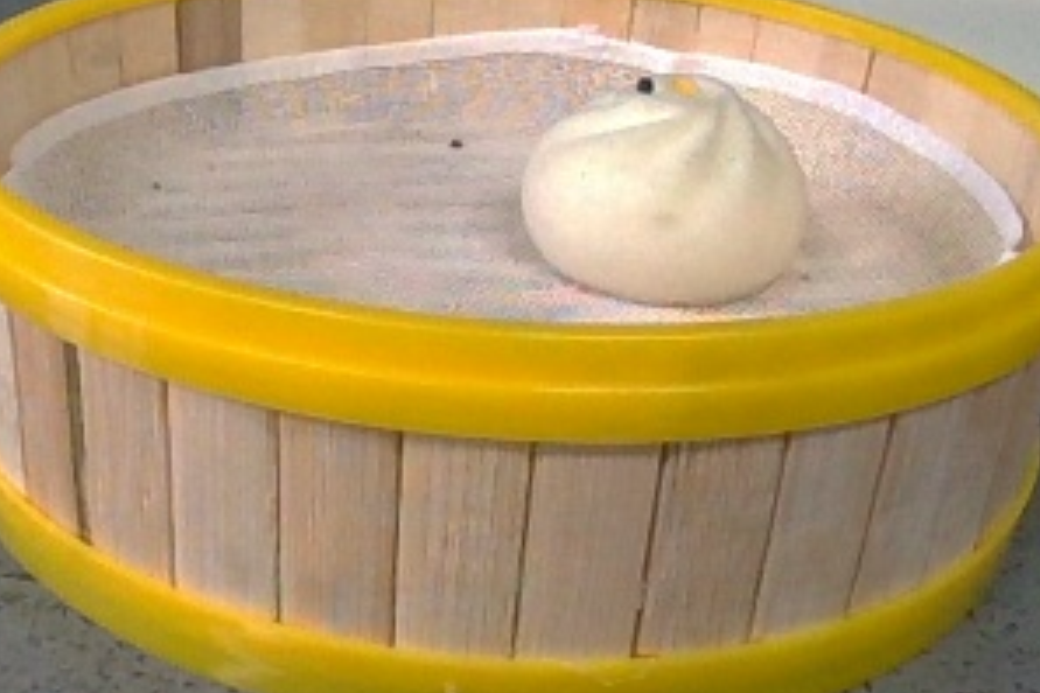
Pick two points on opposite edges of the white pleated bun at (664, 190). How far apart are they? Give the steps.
Physical size ~ 5.6 cm
Edges: (523, 190), (807, 190)
Apparent size = 807 - 523 = 284 px
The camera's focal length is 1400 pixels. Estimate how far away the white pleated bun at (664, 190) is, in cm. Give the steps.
Depth = focal length * physical size / apparent size = 1400 * 5.6 / 284 = 27.6 cm
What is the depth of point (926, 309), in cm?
19.2
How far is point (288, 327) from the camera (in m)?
0.18
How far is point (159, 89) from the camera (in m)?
0.33
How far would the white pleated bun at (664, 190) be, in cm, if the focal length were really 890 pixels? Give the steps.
Depth = focal length * physical size / apparent size = 890 * 5.6 / 284 = 17.5 cm
